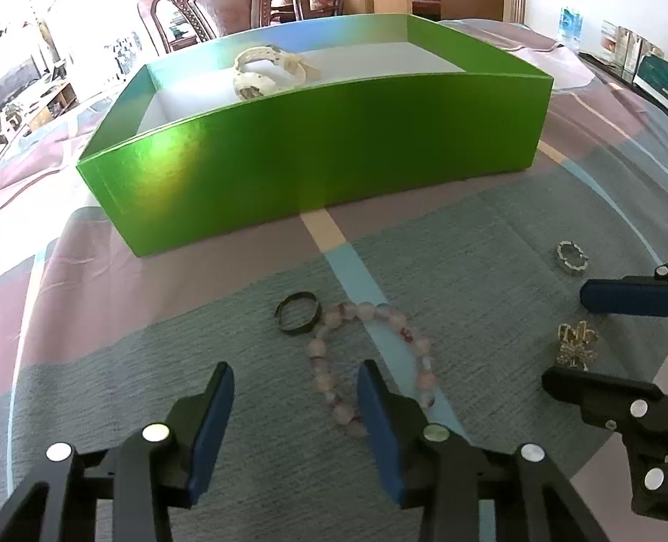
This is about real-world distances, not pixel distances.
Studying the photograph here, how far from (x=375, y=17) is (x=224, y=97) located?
17.7 cm

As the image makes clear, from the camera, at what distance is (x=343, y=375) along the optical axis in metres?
0.130

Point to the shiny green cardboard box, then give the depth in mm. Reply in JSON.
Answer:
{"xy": [321, 140], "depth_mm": 153}

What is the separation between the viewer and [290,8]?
2.097 m

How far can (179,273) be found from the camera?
6.56 inches

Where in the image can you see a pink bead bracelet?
(371, 358)

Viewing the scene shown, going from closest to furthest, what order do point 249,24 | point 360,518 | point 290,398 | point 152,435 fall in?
point 152,435 < point 360,518 < point 290,398 < point 249,24

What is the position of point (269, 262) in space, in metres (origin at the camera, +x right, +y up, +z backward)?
(-0.033, 0.005, -0.168)

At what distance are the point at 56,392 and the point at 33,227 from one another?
192 mm

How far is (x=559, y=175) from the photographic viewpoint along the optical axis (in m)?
0.209

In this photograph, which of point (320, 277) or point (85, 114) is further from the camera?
point (85, 114)

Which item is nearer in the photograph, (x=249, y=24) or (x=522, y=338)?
(x=522, y=338)

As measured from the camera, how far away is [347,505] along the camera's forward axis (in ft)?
0.320

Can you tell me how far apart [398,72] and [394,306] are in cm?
28.2

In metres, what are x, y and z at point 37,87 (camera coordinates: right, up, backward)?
(-3.693, 2.480, -2.548)

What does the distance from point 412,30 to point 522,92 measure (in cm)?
19.3

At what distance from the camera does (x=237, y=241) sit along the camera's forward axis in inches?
7.01

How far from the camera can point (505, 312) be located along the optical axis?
0.468ft

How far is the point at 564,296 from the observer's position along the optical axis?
14.6 centimetres
